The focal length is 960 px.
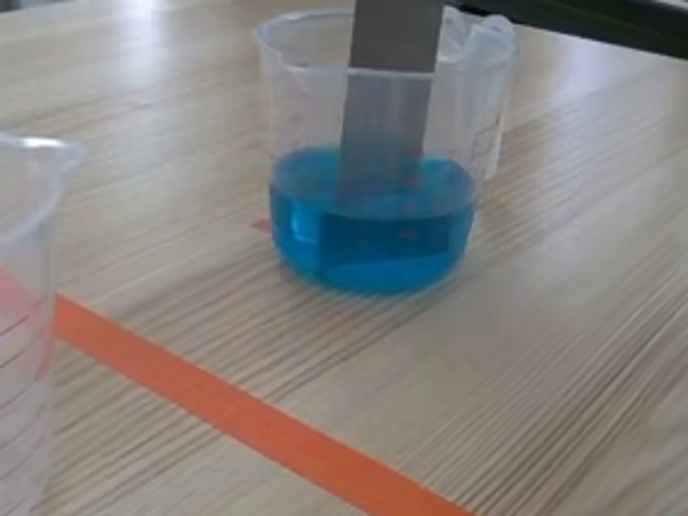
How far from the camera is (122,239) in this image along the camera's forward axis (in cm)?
39.0

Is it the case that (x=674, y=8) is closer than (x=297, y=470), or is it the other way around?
(x=297, y=470)

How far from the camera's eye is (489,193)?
1.532 feet

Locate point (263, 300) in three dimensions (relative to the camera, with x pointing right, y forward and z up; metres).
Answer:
(-0.030, 0.354, -0.016)

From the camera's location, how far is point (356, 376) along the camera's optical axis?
31.2 centimetres

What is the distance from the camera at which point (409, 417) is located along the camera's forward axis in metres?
0.293

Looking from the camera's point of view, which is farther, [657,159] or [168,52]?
[168,52]

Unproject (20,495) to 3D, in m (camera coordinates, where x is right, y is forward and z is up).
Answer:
(-0.080, 0.226, -0.058)

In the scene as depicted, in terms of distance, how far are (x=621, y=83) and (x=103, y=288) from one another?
437mm

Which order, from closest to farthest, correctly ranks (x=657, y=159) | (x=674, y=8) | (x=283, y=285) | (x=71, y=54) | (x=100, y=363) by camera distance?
(x=100, y=363), (x=283, y=285), (x=657, y=159), (x=71, y=54), (x=674, y=8)

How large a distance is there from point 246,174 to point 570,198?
0.155m

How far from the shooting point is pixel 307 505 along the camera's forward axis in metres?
0.252

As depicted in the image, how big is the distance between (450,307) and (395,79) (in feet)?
0.296

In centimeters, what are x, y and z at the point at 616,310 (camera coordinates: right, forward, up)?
(10.2, 37.0, -2.1)

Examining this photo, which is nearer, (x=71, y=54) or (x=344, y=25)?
(x=344, y=25)

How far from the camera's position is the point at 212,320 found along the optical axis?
13.29 inches

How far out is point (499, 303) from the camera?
0.368m

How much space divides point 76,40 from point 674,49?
0.493m

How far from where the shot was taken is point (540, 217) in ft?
1.465

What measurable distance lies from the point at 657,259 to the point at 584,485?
17.0 cm

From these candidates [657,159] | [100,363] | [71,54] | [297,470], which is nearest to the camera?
[297,470]

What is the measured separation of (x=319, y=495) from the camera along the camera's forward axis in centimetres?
25.6
